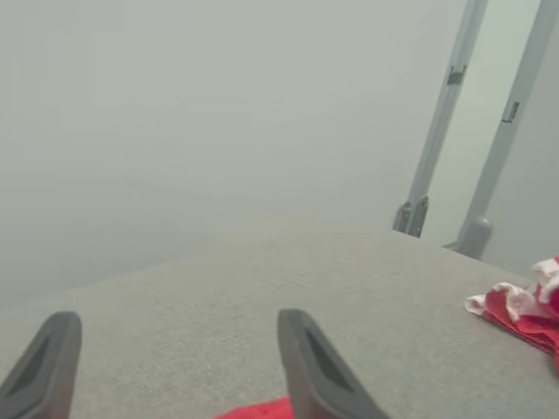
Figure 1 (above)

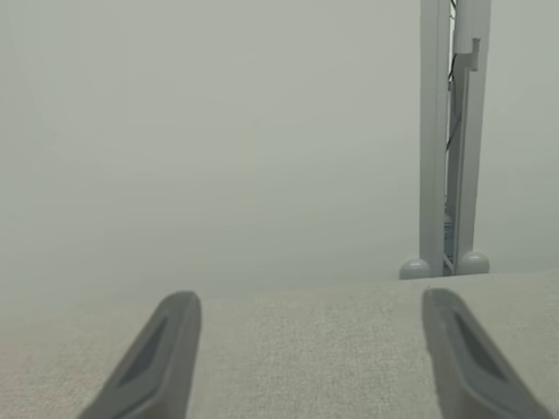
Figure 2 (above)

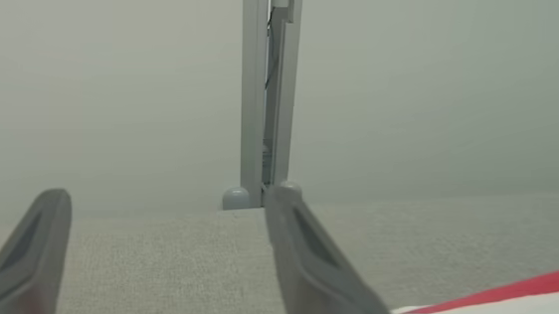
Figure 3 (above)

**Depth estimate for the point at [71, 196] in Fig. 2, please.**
About 71.2 cm

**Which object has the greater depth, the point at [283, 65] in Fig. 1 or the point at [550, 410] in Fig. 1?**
The point at [283, 65] in Fig. 1

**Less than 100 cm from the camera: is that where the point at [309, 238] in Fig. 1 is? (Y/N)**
Y

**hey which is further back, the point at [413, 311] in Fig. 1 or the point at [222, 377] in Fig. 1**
The point at [413, 311] in Fig. 1

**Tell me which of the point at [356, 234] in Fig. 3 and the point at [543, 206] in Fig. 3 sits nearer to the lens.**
The point at [356, 234] in Fig. 3

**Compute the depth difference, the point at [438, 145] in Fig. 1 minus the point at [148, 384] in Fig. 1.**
About 86.9 cm

